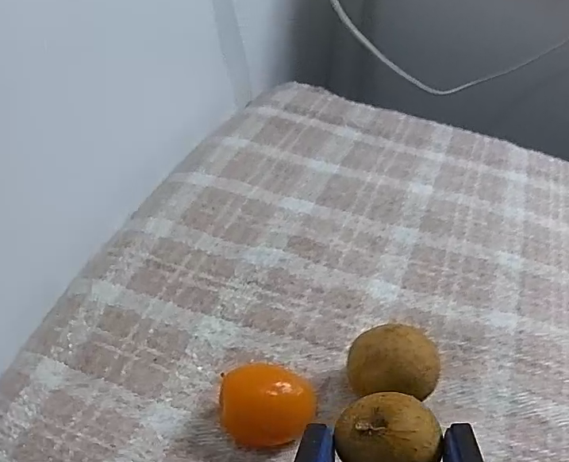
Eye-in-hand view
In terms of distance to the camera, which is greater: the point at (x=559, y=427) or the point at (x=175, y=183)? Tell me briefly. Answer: the point at (x=175, y=183)
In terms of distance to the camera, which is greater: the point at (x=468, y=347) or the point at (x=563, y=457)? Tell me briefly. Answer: the point at (x=468, y=347)
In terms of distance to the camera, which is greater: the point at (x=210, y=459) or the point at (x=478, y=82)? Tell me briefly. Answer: the point at (x=478, y=82)
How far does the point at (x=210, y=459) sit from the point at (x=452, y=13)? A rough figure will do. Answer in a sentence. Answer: It's about 40 centimeters.
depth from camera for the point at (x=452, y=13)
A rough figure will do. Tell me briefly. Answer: Maybe 38 centimeters.
